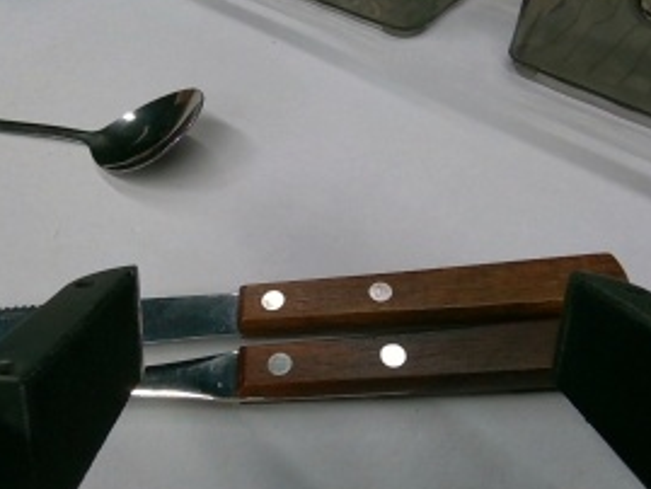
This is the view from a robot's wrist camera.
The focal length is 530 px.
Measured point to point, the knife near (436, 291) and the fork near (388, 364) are 2.3 centimeters apart.
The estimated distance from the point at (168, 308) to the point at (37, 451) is 8.0 centimeters.
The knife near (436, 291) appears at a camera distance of 13.3 centimeters.
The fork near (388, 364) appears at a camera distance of 12.2 centimeters.
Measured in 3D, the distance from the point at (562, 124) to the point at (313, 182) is 8.8 centimeters.
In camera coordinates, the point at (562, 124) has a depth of 18.4 centimeters.
